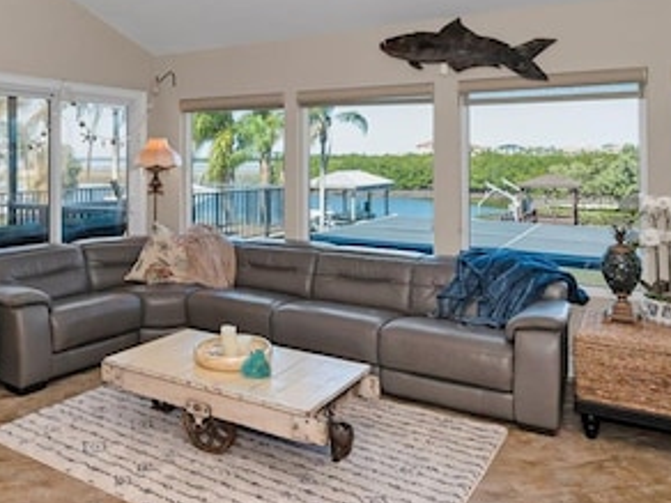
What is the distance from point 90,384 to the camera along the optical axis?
12.7 ft

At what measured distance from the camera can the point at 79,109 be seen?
515 centimetres

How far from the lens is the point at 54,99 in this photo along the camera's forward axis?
487 cm

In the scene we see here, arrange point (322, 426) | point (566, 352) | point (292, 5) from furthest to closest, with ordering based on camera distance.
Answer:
point (292, 5), point (566, 352), point (322, 426)

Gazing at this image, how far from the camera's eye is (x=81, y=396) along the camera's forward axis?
367cm

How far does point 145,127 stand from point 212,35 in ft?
3.91

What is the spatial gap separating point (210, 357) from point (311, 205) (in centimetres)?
260

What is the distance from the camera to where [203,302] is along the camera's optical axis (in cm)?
449

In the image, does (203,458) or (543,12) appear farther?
(543,12)

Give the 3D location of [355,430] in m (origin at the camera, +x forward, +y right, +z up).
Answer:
(3.41, 0.07, -0.93)

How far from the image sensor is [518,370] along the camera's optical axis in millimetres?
3541

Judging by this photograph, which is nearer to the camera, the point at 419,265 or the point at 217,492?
the point at 217,492

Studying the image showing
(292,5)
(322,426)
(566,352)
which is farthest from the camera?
(292,5)

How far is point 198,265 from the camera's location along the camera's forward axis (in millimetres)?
4871

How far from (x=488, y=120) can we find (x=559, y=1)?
0.91 m

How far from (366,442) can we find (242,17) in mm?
3351

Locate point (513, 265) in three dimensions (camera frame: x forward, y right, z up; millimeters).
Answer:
(4088, 1065, -68)

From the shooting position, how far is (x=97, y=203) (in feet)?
18.1

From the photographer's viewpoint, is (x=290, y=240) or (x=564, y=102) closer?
(x=564, y=102)

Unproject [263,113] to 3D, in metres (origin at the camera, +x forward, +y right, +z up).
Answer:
(5.55, -0.69, 1.26)

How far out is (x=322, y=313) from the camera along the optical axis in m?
4.07

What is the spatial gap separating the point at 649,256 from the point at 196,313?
3.04m

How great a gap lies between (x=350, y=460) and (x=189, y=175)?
11.9 ft
